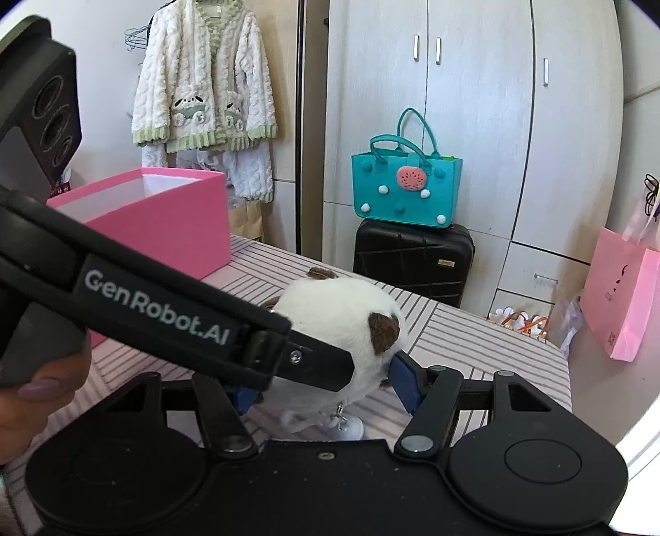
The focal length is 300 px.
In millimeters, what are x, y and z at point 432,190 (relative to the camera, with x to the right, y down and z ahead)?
(299, -265, 791)

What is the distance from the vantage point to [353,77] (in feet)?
2.87

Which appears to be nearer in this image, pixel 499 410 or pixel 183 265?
pixel 499 410

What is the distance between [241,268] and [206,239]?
57 millimetres

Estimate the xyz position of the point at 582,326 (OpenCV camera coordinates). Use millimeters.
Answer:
(842, 133, 740)

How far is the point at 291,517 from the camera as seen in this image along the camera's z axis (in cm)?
3.8

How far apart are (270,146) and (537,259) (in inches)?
46.08

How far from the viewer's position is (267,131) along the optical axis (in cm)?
107.6

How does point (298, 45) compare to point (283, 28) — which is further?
point (283, 28)

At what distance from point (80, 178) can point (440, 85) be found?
157.8 cm

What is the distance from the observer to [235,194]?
1.41 m

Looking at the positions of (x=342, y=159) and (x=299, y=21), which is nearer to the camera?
(x=299, y=21)

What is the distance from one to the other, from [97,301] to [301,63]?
947mm

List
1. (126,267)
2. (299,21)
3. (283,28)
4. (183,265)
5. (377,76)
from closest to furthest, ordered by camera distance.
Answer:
(126,267), (183,265), (299,21), (377,76), (283,28)

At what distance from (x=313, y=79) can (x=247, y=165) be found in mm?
475

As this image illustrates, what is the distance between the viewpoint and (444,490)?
0.04 meters

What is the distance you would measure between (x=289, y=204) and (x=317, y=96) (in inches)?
20.06

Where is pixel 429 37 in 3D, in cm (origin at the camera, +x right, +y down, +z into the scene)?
(33.4, -79.6, 70.0)

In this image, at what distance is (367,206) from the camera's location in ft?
2.94

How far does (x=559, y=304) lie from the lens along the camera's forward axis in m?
0.86

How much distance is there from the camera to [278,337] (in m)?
0.07

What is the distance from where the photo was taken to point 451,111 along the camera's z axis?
802 millimetres

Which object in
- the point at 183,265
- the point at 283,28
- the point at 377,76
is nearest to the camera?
the point at 183,265
